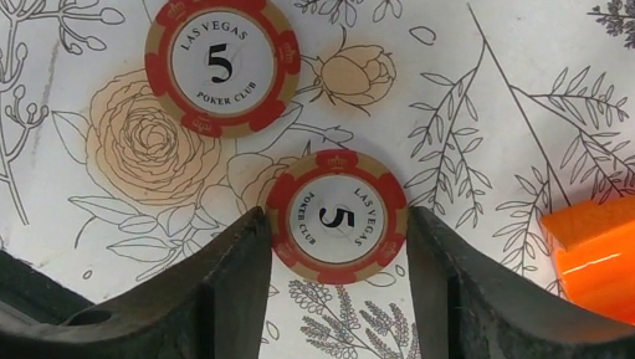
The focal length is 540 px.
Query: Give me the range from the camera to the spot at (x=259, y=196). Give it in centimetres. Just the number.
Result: 15.1
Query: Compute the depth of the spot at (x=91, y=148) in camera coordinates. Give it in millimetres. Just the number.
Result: 149
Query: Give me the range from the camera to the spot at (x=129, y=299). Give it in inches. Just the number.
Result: 3.4
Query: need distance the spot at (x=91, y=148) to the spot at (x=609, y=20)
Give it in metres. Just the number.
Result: 0.142
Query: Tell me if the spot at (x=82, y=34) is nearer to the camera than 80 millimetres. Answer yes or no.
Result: No.
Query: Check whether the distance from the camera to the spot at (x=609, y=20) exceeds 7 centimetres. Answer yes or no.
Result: Yes.
